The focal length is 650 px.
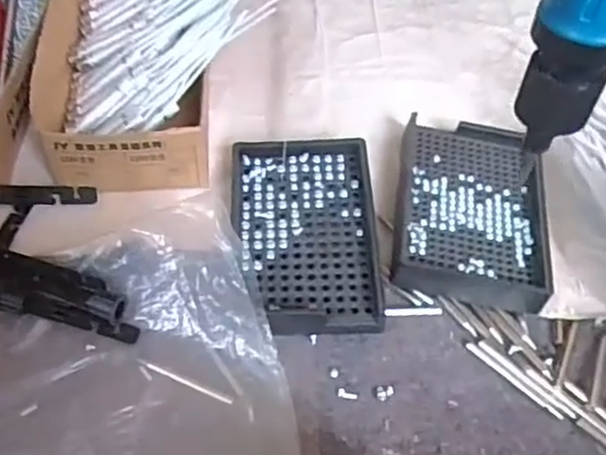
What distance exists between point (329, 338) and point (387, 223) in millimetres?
96

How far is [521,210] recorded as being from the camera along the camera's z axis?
44.0cm

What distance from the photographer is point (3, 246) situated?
37.9cm

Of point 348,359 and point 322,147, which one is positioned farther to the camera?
point 322,147

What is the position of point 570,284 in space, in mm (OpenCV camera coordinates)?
(165, 36, 425)

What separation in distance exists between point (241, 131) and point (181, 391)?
0.208 m

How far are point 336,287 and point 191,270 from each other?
86 millimetres

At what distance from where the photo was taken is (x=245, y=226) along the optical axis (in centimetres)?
41.1

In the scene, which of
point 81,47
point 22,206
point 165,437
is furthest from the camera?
point 81,47

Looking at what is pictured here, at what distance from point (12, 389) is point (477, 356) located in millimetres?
263

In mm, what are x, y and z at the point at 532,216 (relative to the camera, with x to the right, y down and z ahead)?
(145, -6, 438)

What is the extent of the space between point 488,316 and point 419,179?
101 millimetres

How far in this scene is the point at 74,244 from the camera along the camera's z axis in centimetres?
38.7

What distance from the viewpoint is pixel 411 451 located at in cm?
34.5

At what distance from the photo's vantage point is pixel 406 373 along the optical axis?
37.3 cm

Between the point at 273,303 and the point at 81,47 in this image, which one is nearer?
the point at 273,303

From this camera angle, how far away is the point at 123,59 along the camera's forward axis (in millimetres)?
461

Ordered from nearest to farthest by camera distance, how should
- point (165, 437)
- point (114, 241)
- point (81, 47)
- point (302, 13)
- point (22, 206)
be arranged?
point (165, 437) < point (114, 241) < point (22, 206) < point (81, 47) < point (302, 13)

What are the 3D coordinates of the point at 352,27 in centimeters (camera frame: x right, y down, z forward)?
(3.9, -16.5, 56.5)

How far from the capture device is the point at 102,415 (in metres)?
0.337

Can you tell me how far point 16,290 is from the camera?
0.368 metres

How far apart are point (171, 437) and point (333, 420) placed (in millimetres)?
88

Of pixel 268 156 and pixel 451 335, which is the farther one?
pixel 268 156
